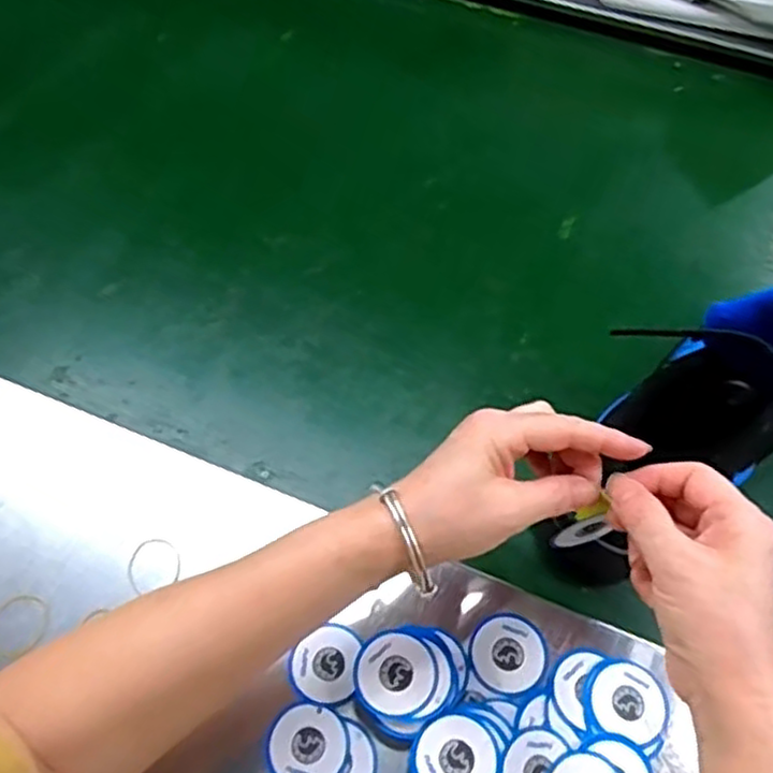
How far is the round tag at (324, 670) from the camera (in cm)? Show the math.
Edges: (328, 623), (328, 706)
Real size: about 5.1 cm
Size in the image = 706 - 623 = 83 px
Focal length: about 750 px
Depth = focal length * real size / size in the image = 750 * 5.1 / 83 = 46.1 cm
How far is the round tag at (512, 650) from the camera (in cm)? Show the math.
Edges: (508, 613), (508, 696)
Real size: about 5.2 cm
Size in the image = 696 - 613 = 83 px
Depth = focal length * real size / size in the image = 750 * 5.2 / 83 = 47.0 cm
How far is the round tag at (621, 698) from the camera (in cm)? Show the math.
Edges: (634, 663), (635, 745)
Real size: about 4.9 cm
Size in the image = sqrt((635 - 634)^2 + (745 - 663)^2) = 82 px
Depth = focal length * real size / size in the image = 750 * 4.9 / 82 = 44.8 cm
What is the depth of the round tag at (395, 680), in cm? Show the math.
Edges: (395, 630), (395, 719)
Real size: about 5.2 cm
Size in the image = 719 - 630 = 89 px
Depth = focal length * real size / size in the image = 750 * 5.2 / 89 = 43.8 cm
